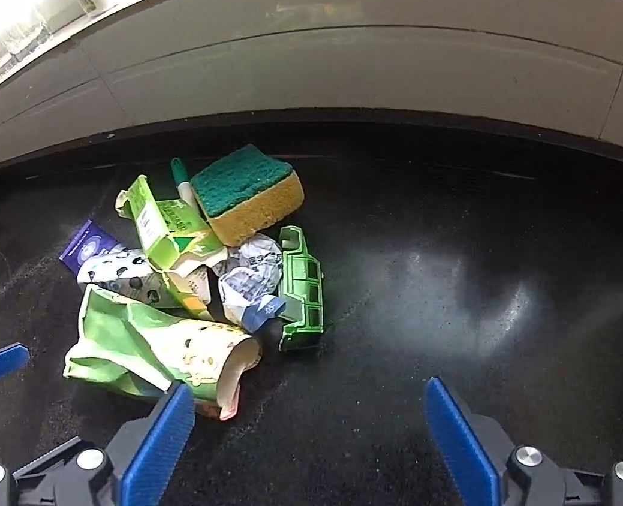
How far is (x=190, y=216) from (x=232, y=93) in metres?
0.115

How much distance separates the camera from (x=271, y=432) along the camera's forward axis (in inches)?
7.91

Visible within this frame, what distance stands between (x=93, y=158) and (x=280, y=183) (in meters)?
0.312

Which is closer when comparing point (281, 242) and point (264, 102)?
point (281, 242)

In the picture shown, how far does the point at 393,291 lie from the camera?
0.768ft

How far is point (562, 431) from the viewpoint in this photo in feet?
0.525

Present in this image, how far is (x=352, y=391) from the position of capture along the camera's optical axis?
20.5 cm

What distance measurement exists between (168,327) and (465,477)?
18.1cm

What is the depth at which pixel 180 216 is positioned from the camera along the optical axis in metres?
0.277

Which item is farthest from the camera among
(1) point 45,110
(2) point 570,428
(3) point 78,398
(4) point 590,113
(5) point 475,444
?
(1) point 45,110

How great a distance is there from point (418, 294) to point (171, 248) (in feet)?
0.514

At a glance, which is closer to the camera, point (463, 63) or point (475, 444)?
point (475, 444)

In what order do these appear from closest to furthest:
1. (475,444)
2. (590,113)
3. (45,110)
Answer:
1. (475,444)
2. (590,113)
3. (45,110)

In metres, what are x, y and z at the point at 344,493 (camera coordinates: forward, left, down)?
(0.173, -0.019, 0.133)

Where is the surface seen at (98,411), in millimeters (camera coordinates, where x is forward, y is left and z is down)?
(230, 166, 119)

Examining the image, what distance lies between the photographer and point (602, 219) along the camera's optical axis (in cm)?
22.5

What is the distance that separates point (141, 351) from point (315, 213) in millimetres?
161

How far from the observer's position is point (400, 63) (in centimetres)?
23.1

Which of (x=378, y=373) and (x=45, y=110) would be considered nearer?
(x=378, y=373)

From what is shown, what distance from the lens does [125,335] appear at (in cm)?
21.2

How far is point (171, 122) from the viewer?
13.22 inches

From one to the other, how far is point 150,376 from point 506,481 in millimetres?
193

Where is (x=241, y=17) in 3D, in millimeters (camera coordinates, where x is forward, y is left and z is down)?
(225, 50, -173)
